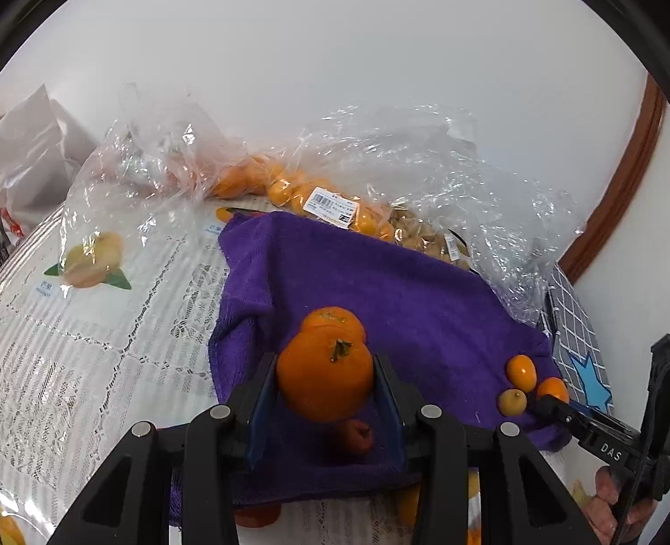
Operator: Work out how far the surface at (455, 259) is from the camera's viewpoint. Round it.
Robot: 33 centimetres.
Operator: i need the depth for the surface at (218, 106)
Round it.
Robot: 31 centimetres.
Operator: The surface at (176, 429) closer than the surface at (189, 190)? Reply YES or NO.
Robot: YES.
Operator: How far away from the viewer does the surface at (384, 206) sit? Round it.
Robot: 35 centimetres.
Operator: Range to the surface at (365, 98)? Round it.
Robot: 32 centimetres.
